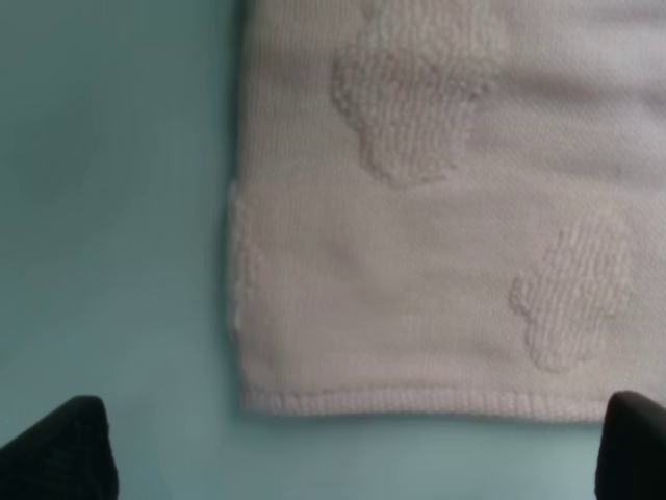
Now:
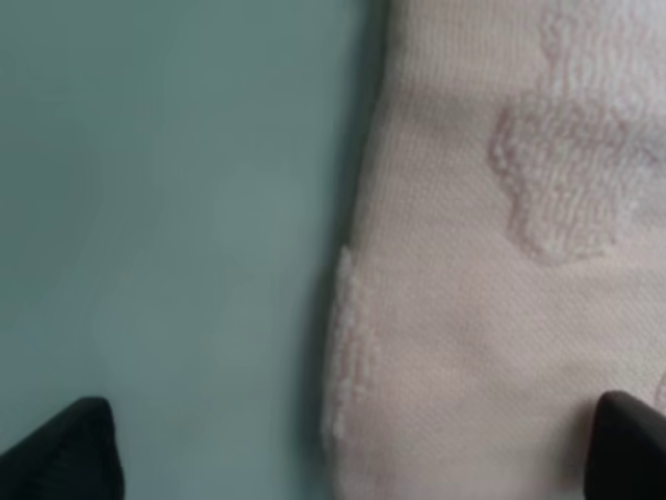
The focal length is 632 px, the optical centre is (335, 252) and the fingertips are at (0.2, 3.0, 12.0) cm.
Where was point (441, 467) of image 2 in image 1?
[322, 354]
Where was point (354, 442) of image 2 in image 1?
[249, 332]
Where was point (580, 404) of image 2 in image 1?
[442, 306]
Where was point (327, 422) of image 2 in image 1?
[229, 317]
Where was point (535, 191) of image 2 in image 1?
[375, 126]
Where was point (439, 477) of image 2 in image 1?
[321, 362]
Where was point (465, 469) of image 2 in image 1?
[344, 356]
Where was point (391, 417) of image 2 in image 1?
[275, 312]
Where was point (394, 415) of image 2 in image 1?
[278, 311]
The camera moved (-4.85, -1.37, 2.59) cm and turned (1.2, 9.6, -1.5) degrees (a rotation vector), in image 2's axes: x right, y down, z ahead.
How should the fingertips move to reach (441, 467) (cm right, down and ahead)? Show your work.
In image 1: (322, 354)
Lens distortion: small
With the camera's turn undone = (322, 354) rotated by (-1.2, -9.6, 1.5) degrees = (212, 368)
Shift in x = 212 − 441 = -229 px
Pixels from centre = 212 − 335 = -123 px
Depth = (focal length × move right − pixels from centre × move ahead) ÷ shift = (632 × (-4.85) − (-123) × 2.59) ÷ (-229) = (-3065.2 − (-318.57)) ÷ (-229) = -2746.63 ÷ (-229) = 12.0 cm
Right of the camera = (x − centre x) × depth ÷ focal length = (441 − 335) × 12.0 ÷ 632 = 2.0 cm
Down from the camera = (y − centre y) × depth ÷ focal length = (467 − 252) × 12.0 ÷ 632 = 4.1 cm
Offset = (right, down, depth) − fingertips = (2.0, 4.1, 12.0) − (0.2, 3.0, 12.0) = (1.8, 1.1, 0.0) cm
Between the fingers? yes
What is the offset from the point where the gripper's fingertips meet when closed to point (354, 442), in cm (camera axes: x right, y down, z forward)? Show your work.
In image 1: (249, 332)
Lens distortion: small
With the camera's turn undone = (249, 332) rotated by (-1.2, -9.6, 1.5) degrees = (135, 345)
Shift in x = 135 − 354 = -219 px
Pixels from centre = 135 − 335 = -200 px
Depth = (focal length × move right − pixels from centre × move ahead) ÷ shift = (632 × (-4.85) − (-200) × 2.59) ÷ (-219) = (-3065.2 − (-518)) ÷ (-219) = -2547.2 ÷ (-219) = 11.6 cm
Right of the camera = (x − centre x) × depth ÷ focal length = (354 − 335) × 11.6 ÷ 632 = 0.3 cm
Down from the camera = (y − centre y) × depth ÷ focal length = (442 − 252) × 11.6 ÷ 632 = 3.5 cm
Offset = (right, down, depth) − fingertips = (0.3, 3.5, 11.6) − (0.2, 3.0, 12.0) = (0.1, 0.5, -0.4) cm
Between the fingers? yes
